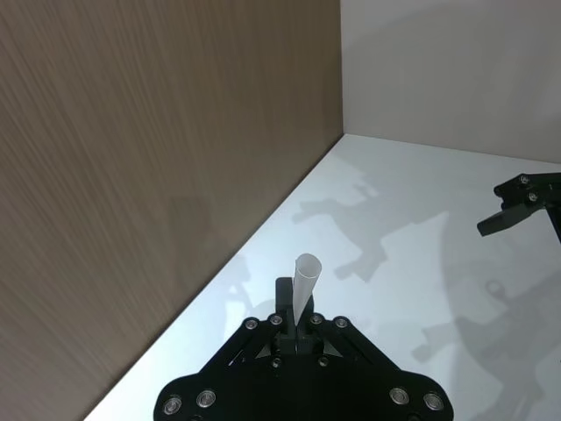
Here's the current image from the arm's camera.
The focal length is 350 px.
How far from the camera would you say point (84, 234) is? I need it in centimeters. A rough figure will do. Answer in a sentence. Measured from the camera, point (84, 234) is 33 cm away.
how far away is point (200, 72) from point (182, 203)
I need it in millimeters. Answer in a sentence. Point (182, 203) and point (200, 72) are 157 mm apart.
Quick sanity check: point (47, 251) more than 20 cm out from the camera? yep
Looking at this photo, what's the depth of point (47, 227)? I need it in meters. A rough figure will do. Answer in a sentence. The distance between the lens and point (47, 227) is 0.29 m.
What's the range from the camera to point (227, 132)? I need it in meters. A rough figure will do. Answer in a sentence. Point (227, 132) is at a depth of 0.47 m.
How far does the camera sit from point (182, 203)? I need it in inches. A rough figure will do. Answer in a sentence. The z-distance from the camera to point (182, 203) is 17 in.
